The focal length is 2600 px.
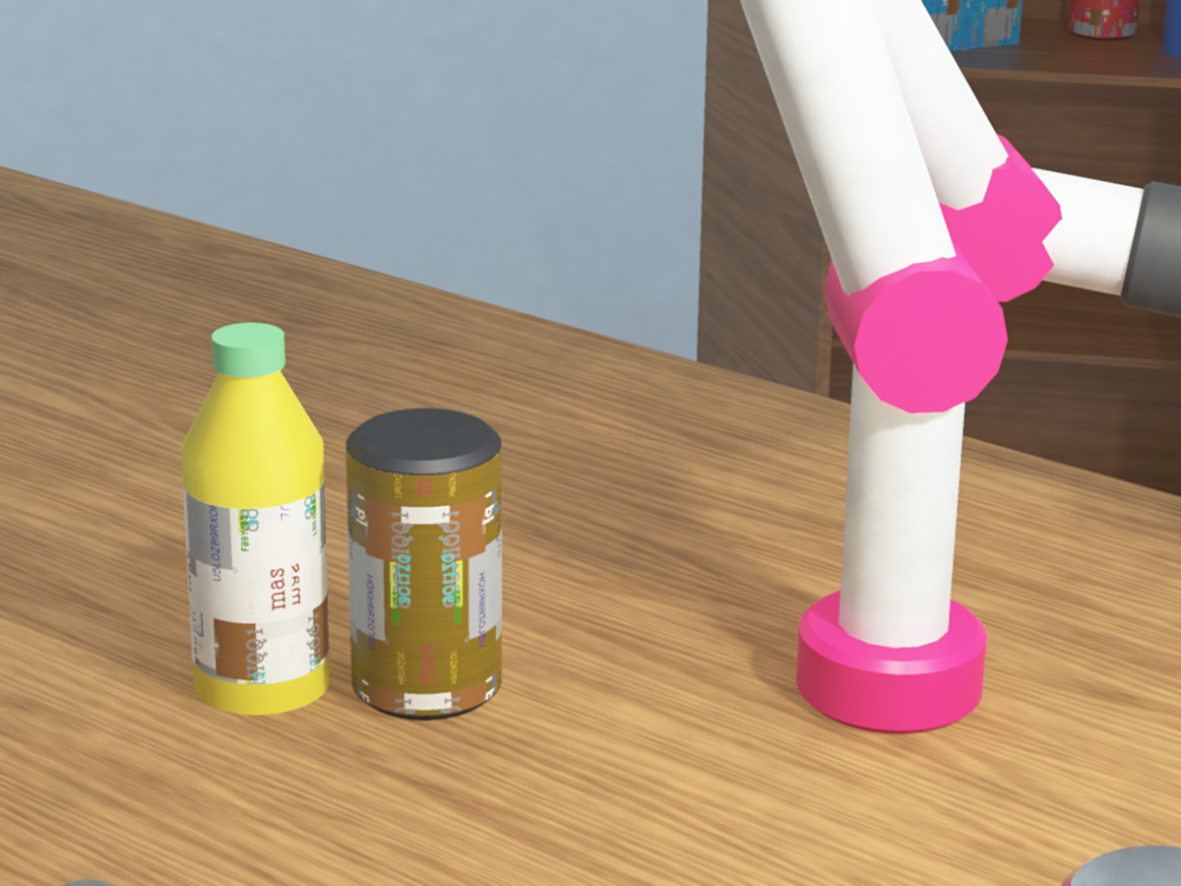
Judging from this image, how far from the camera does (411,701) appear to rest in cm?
111.4

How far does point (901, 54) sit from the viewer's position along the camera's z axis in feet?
3.51

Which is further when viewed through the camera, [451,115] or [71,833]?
[451,115]

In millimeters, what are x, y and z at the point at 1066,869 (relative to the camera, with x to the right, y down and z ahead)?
(186, 167, 1019)

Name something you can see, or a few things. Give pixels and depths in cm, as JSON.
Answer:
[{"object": "bottle", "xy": [255, 534], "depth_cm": 109.2}]

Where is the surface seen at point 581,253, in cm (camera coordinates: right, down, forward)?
(-1.5, -29.4, 404.2)

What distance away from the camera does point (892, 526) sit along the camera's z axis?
1095 millimetres

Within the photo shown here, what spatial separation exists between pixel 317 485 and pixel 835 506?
334 mm

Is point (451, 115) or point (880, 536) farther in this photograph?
point (451, 115)

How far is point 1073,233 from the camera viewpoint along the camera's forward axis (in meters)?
1.15

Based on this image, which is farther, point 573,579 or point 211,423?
point 573,579

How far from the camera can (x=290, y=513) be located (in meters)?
1.09

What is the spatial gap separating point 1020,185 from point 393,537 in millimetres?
315

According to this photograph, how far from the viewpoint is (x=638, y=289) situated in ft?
12.76

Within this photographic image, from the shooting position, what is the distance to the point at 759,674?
45.87 inches

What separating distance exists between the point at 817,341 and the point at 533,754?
145.9cm

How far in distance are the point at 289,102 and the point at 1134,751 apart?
3873mm

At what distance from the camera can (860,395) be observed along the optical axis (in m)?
1.08
